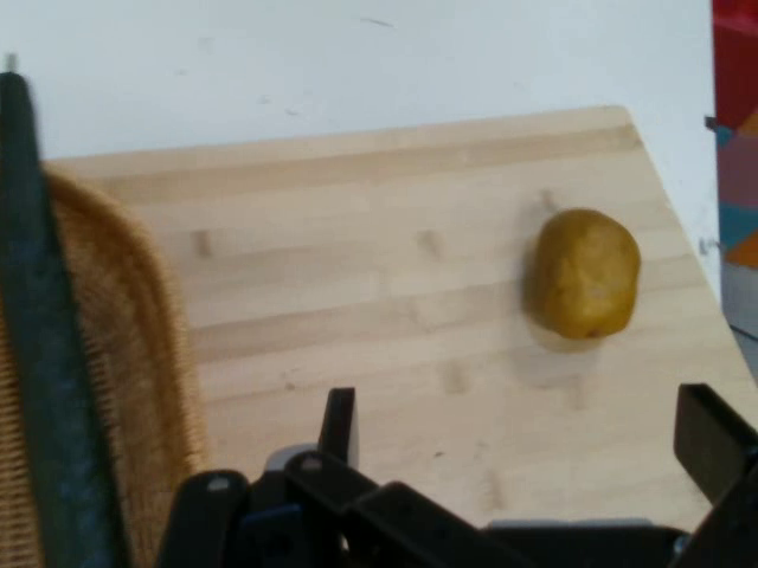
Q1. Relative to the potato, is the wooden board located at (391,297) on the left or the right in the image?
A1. left

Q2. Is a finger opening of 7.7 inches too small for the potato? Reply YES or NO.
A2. NO

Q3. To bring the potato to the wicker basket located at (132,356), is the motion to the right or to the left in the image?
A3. left

